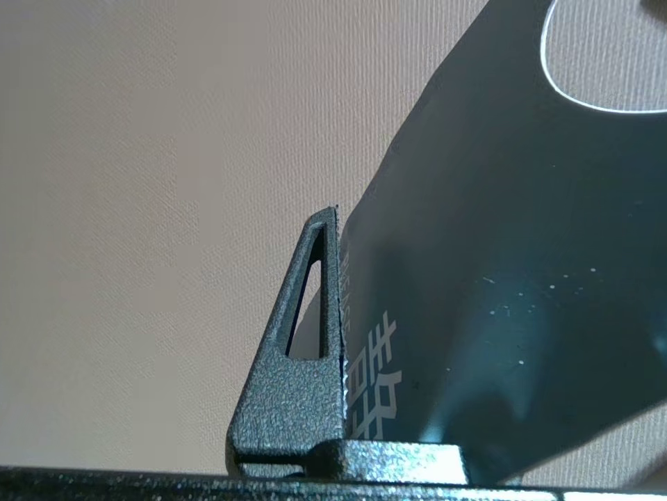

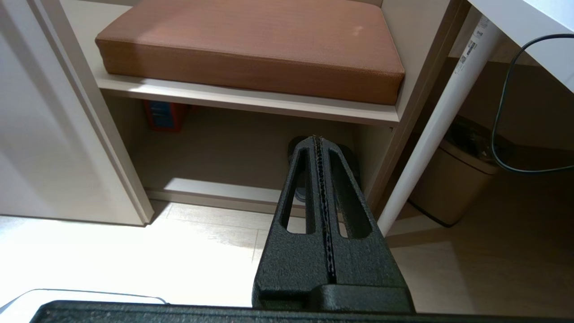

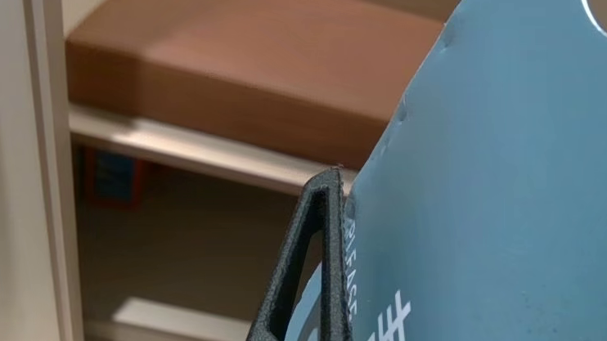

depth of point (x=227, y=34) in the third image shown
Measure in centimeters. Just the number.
73.5
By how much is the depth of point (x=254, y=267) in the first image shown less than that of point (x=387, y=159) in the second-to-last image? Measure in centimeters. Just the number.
52.3
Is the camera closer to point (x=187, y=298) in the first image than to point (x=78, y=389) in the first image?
Yes
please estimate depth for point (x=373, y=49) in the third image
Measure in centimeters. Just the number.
81.2
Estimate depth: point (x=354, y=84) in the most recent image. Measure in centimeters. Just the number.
70.9
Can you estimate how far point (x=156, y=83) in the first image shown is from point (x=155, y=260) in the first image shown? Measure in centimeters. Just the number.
7.5
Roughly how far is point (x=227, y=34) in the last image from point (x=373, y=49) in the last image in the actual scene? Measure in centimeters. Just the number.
22.2
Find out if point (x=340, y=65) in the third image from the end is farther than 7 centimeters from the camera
Yes
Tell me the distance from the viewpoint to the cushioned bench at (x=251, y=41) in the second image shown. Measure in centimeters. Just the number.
64.3
